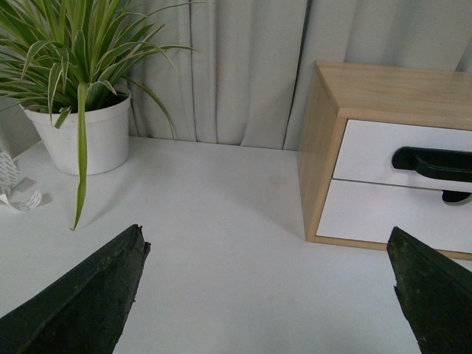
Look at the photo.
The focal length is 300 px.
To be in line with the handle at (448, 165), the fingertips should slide 229 millimetres right.
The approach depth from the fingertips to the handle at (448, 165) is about 214 millimetres.
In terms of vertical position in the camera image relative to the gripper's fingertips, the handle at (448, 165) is further up.
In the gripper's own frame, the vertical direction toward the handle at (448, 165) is down.
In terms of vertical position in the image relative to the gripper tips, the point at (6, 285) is further down.
